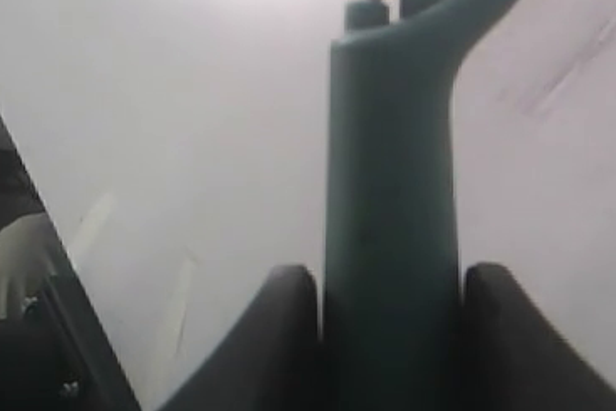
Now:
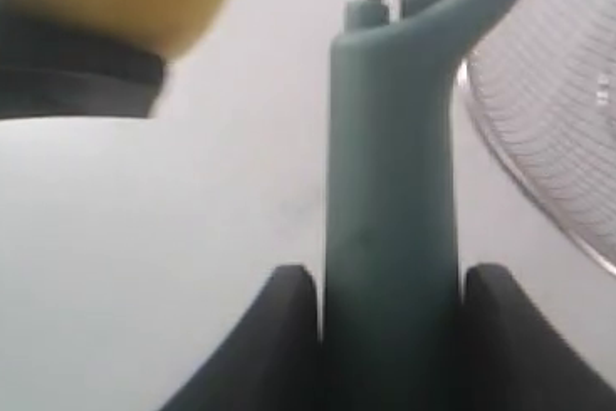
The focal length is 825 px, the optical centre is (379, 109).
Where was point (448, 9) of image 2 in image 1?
moved
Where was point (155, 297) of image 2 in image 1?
hidden
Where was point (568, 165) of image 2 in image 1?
out of view
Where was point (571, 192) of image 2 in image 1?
out of view
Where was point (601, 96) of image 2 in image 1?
out of view
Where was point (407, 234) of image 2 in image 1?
moved
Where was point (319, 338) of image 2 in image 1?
on the gripper
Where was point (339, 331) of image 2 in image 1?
on the gripper
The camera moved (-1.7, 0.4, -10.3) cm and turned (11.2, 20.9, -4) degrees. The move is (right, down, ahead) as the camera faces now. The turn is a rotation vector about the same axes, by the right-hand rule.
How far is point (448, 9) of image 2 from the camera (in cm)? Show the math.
In image 1: it moved, so can't triangulate
Depth ≈ 11.9 cm
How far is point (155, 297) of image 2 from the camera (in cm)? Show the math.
In image 1: hidden, so can't triangulate
Depth ≈ 40.0 cm
